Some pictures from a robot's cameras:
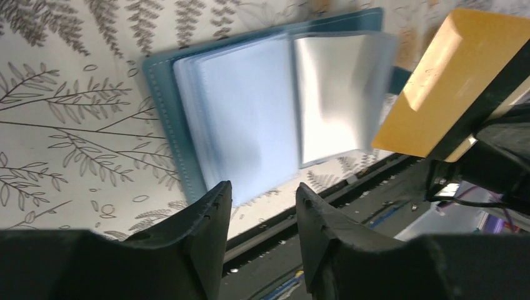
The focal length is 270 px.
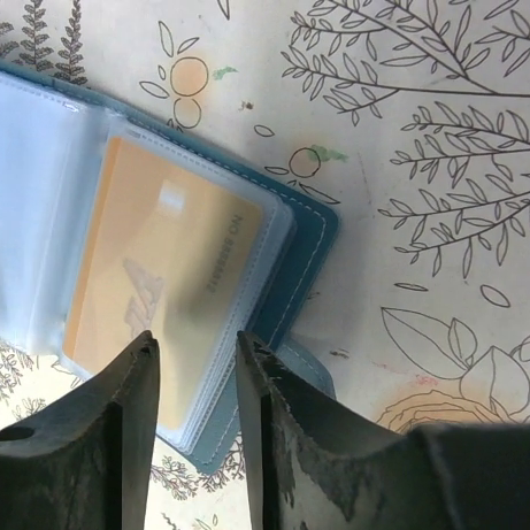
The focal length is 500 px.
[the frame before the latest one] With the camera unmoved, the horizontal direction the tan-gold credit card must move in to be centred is left.
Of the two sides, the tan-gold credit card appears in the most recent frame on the left.
